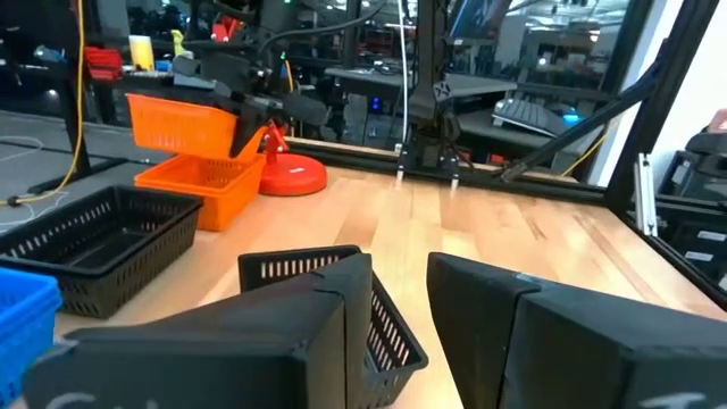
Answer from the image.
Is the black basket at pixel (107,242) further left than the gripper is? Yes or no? yes
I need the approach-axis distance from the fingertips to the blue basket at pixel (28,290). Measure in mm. Estimated 117 mm.
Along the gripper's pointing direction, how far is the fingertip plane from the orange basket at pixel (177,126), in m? The orange basket at pixel (177,126): 0.358 m.
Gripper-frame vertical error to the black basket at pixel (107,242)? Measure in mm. It's 120 mm down.
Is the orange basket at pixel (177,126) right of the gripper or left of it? Left, I think.
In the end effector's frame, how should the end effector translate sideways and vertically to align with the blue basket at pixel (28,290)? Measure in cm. You'd move 24.1 cm to the left and 8.2 cm down.
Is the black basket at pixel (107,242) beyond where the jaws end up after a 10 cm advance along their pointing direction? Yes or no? yes
